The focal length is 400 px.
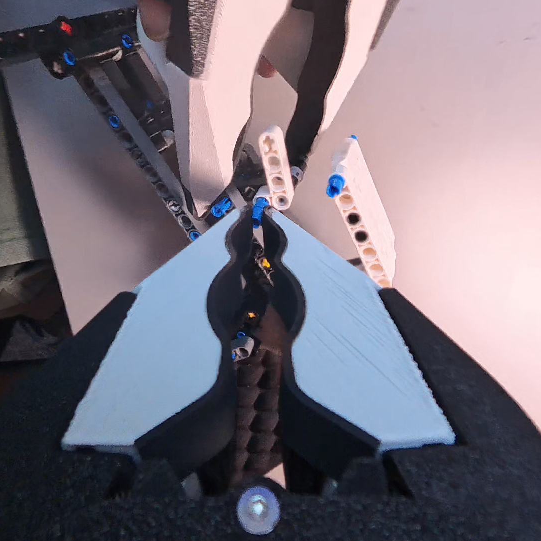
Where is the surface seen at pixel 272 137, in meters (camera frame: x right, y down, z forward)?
(0.000, -0.049, 0.142)

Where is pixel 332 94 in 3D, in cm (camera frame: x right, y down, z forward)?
(2.4, -7.0, 15.4)

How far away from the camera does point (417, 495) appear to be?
0.059 metres

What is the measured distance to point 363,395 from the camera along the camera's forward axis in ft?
0.239

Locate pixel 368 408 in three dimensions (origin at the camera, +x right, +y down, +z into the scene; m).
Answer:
(0.017, 0.023, 0.071)

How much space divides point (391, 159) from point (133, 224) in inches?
5.98

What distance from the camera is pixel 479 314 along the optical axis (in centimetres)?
27.3

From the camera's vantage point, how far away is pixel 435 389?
74 millimetres

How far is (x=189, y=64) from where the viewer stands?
10.4 cm

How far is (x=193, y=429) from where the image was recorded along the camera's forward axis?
69 millimetres

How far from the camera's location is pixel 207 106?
11.6cm

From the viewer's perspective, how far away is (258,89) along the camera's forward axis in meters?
0.207

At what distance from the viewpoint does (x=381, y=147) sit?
22.6 cm

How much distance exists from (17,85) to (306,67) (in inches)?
5.73

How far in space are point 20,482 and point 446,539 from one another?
58mm
